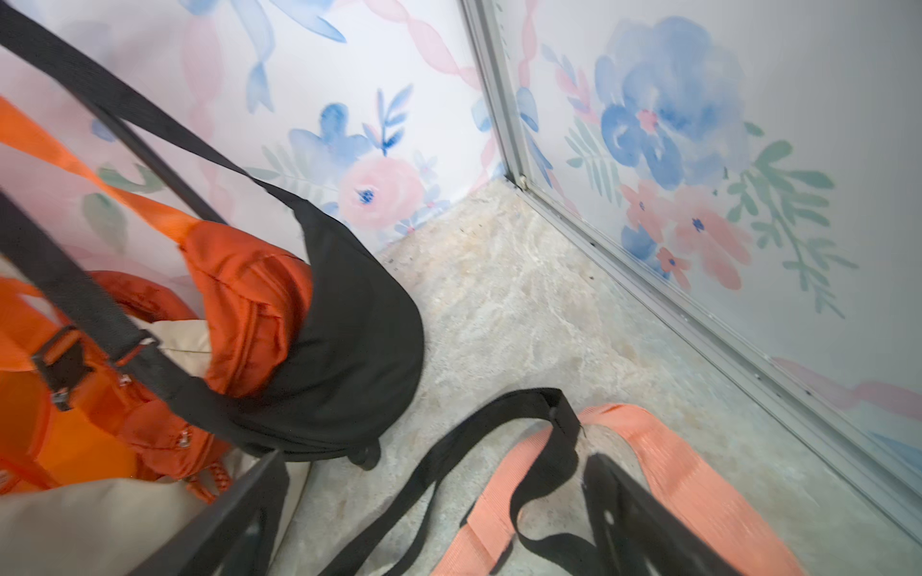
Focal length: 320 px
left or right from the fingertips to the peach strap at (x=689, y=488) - Right.
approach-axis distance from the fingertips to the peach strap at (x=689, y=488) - 78 mm.
